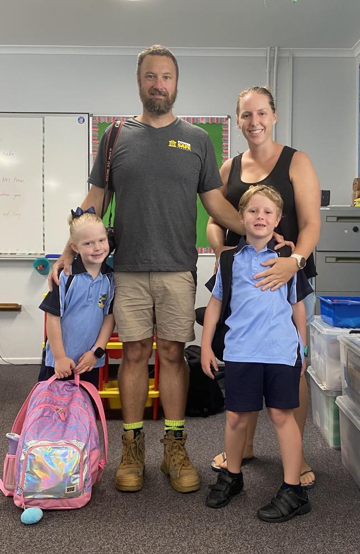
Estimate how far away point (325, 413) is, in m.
2.395
